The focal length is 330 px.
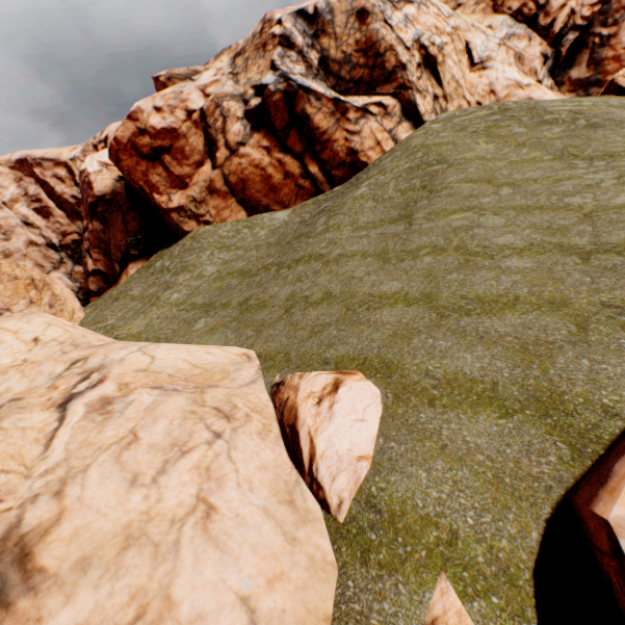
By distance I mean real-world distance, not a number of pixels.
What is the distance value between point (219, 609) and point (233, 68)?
115ft

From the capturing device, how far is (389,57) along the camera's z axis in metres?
25.6

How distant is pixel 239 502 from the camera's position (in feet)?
19.0

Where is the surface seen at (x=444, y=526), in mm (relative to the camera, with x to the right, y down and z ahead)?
(1957, 3171, 4851)

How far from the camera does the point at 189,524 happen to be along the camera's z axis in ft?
17.8

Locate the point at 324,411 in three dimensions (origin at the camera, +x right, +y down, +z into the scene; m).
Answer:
(0.28, 2.14, 7.18)

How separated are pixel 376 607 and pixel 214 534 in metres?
2.63

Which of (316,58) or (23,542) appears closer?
(23,542)

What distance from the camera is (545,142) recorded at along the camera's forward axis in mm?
17620

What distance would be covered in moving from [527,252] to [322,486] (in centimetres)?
916

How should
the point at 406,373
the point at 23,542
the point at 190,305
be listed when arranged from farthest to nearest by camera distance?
the point at 190,305, the point at 406,373, the point at 23,542

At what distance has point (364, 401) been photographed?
7.29m

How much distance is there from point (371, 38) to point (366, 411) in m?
29.8

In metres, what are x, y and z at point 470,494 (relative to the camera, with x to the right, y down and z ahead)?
(2.47, 2.84, 5.12)

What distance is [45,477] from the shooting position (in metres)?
6.28

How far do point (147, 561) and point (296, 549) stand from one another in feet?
7.39

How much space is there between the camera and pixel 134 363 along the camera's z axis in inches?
378

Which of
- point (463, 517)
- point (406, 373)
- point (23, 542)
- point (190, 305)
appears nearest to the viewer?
point (463, 517)

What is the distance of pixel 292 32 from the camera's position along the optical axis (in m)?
26.2

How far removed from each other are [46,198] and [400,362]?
187 ft

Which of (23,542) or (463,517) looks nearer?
(463,517)

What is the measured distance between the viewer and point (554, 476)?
5030 millimetres

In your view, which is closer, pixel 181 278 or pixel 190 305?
pixel 190 305
